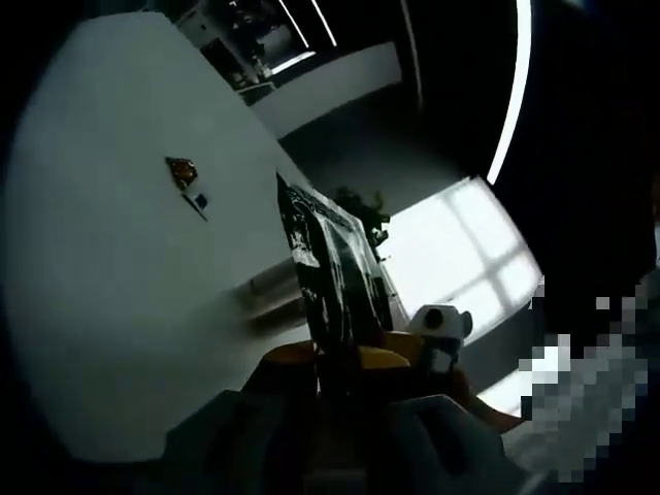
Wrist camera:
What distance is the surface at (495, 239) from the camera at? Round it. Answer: approximately 211 centimeters
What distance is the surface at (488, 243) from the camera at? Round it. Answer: approximately 213 centimeters
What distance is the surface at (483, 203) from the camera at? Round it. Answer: approximately 227 centimeters
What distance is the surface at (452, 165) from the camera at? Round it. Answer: approximately 250 centimeters
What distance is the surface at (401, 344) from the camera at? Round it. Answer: approximately 15 centimeters
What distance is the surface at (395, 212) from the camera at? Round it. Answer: approximately 261 centimeters
